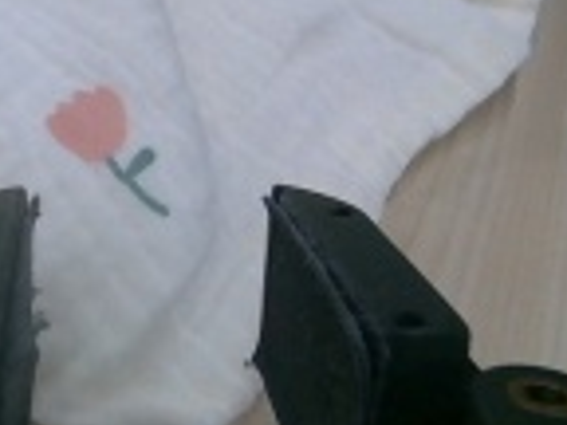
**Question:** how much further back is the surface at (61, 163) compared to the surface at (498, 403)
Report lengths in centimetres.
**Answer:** 5.4 cm

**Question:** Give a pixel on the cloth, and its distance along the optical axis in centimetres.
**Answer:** (21, 29), 15.1 cm

